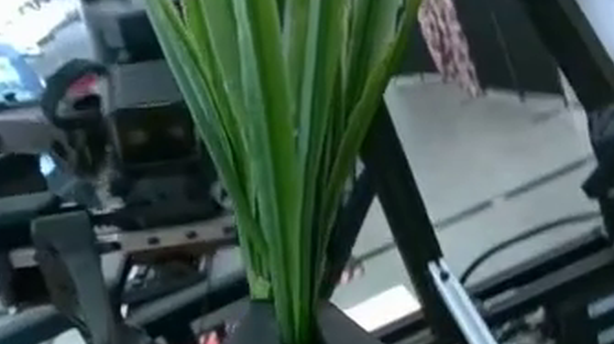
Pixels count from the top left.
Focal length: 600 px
| distance camera to the spot at pixel (301, 33) | 9.6 centimetres |
| distance camera to the spot at pixel (310, 218) | 10.0 centimetres |
| distance camera to the spot at pixel (197, 202) | 31.2 centimetres |
| distance camera to the spot at pixel (572, 152) | 320.9 centimetres |
| distance camera to the spot at pixel (354, 105) | 10.2 centimetres |
| distance camera to the spot at pixel (88, 315) | 27.8 centimetres |
| range to the spot at pixel (79, 139) | 36.4 centimetres |
